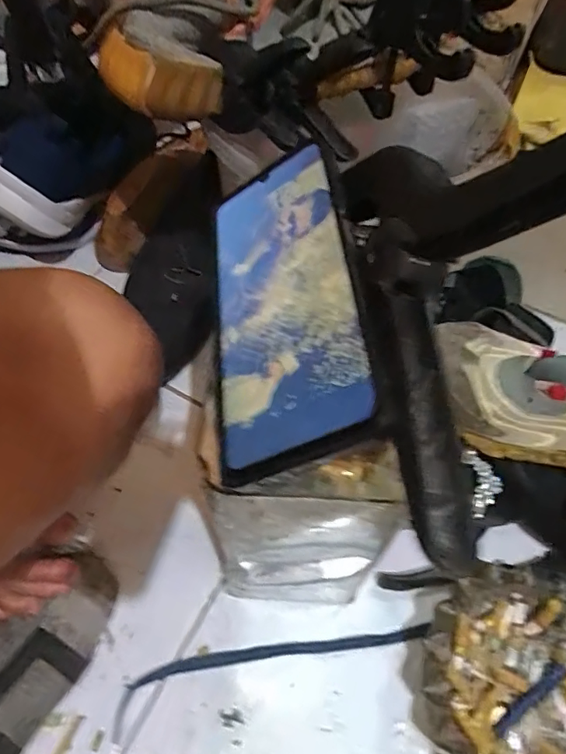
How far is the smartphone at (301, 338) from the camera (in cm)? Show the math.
Edges: (262, 170), (315, 461)
Actual size across the line of sight ≈ 13.5 cm
Size in the image = √((315 − 262)² + (461 − 170)²) = 296 px
Focal length ≈ 530 px
Distance from the camera = focal length × actual size ÷ size in the image = 530 × 13.5 ÷ 296 = 24.2 cm
